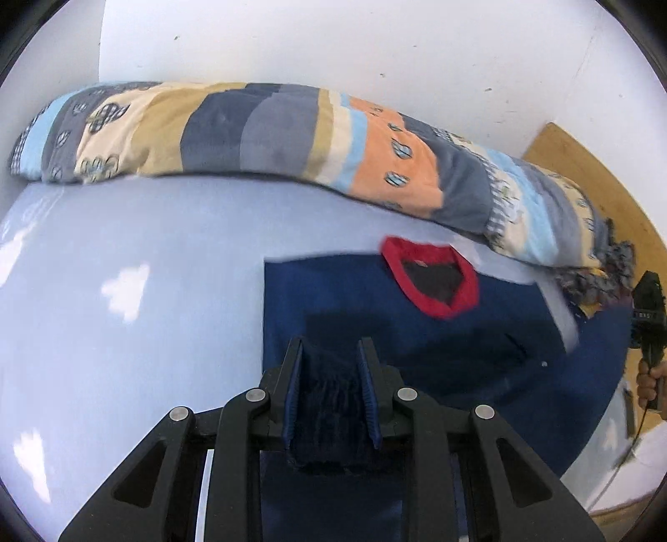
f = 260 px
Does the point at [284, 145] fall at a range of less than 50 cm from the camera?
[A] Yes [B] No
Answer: [A] Yes
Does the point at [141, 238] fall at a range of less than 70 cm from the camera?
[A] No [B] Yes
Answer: [B] Yes
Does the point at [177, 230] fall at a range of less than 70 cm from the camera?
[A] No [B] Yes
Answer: [B] Yes
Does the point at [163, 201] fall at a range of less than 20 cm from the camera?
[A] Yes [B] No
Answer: [B] No
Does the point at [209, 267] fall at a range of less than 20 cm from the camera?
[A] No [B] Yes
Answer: [A] No
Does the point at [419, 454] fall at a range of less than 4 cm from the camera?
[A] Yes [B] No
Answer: [B] No
